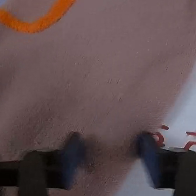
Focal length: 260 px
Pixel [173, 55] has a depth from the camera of 19.6 cm.
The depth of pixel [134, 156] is 16.4 cm.
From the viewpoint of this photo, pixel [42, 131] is 17.7 cm away.
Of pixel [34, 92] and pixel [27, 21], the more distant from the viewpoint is pixel [27, 21].
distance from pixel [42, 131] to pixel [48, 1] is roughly 13.7 cm
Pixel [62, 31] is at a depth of 22.2 cm.
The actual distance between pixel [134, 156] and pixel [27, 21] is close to 15.7 cm.
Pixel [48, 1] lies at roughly 24.5 cm from the camera.
